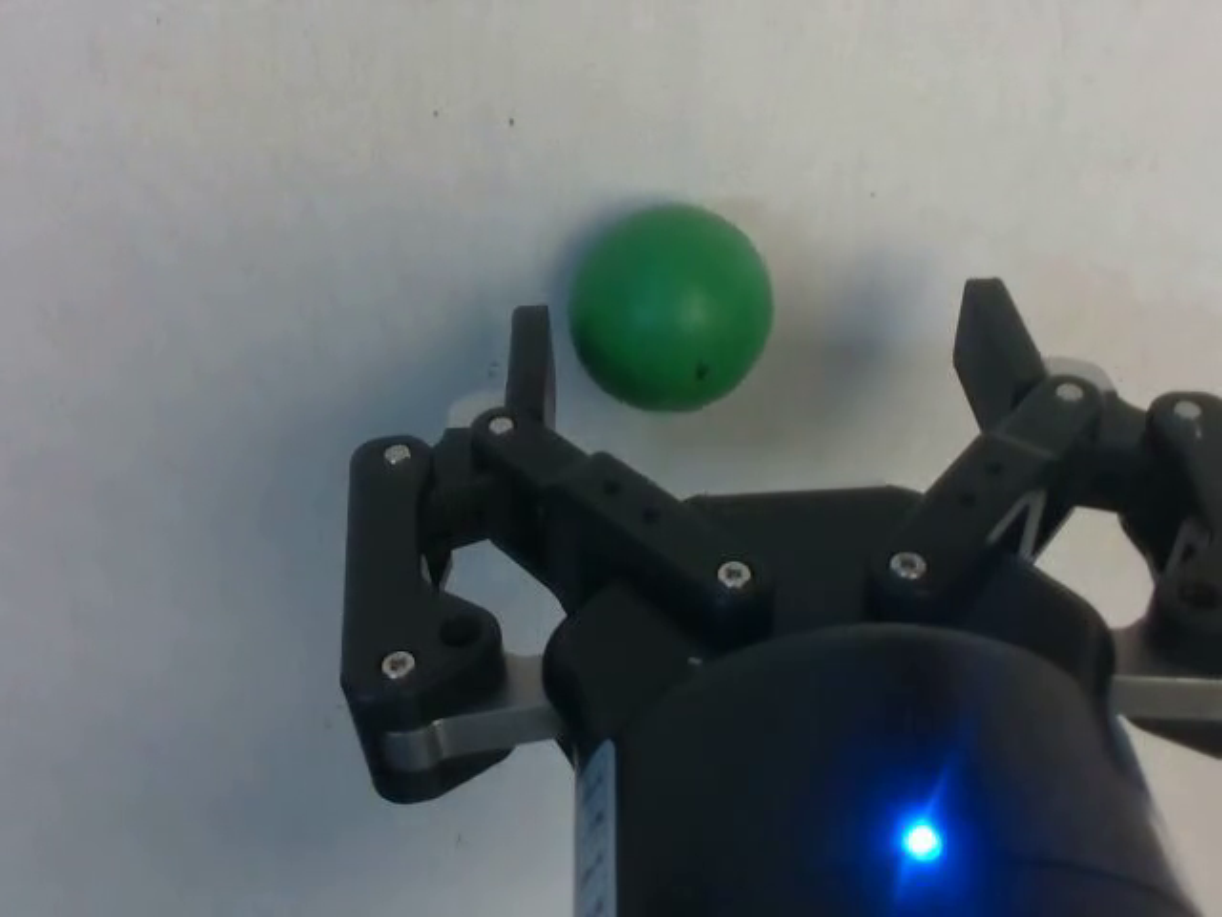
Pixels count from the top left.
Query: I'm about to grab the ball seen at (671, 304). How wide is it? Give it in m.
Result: 0.043
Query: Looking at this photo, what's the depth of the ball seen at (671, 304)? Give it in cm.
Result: 23.5
